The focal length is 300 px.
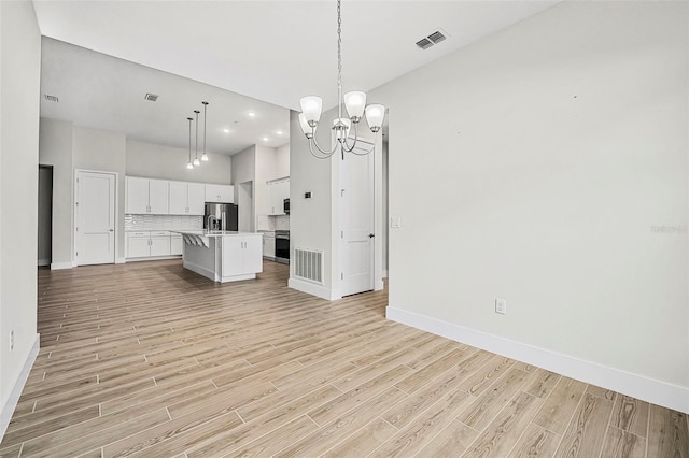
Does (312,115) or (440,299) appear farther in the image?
(440,299)

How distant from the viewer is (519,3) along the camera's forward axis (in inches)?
89.6

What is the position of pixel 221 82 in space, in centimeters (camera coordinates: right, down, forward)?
(-144, -171, 353)

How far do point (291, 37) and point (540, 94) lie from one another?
2142mm

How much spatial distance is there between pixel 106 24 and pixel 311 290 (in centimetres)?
366

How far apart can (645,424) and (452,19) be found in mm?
3008

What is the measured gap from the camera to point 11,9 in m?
1.77

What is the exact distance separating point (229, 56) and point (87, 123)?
5810 millimetres

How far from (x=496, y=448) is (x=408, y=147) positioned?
267 cm

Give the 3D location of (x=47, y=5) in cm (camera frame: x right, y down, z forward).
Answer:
(-229, -173, 234)

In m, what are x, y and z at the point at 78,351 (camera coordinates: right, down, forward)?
(-2.22, 1.02, 2.52)

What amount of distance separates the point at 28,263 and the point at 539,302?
154 inches

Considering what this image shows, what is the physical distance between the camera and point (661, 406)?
1848 mm

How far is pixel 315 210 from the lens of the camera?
450cm

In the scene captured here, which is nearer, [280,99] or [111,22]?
[111,22]

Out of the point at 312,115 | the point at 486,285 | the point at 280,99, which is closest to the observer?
the point at 312,115

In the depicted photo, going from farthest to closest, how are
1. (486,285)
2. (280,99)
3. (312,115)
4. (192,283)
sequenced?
(192,283) > (280,99) > (486,285) > (312,115)

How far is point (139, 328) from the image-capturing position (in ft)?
10.1

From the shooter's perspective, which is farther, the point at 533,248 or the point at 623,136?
the point at 533,248

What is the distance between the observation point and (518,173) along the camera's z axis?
2461 mm

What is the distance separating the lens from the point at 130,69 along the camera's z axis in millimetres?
4254

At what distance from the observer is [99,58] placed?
13.0 feet

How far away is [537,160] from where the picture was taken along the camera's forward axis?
7.73 feet
